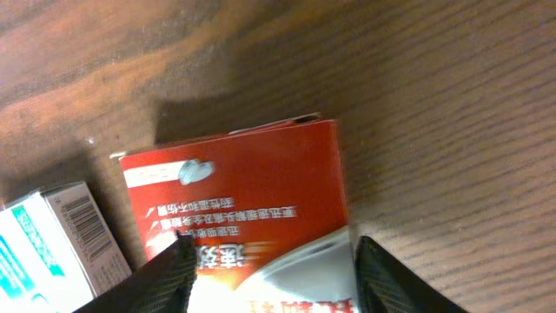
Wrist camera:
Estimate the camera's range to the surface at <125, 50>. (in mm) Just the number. 113
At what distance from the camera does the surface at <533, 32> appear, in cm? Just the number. 9.3
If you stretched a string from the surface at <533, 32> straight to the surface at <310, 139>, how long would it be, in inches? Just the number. 3.4
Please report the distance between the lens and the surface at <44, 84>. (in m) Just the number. 0.121
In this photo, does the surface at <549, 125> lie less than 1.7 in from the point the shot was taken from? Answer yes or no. no
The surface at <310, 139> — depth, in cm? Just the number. 7.6
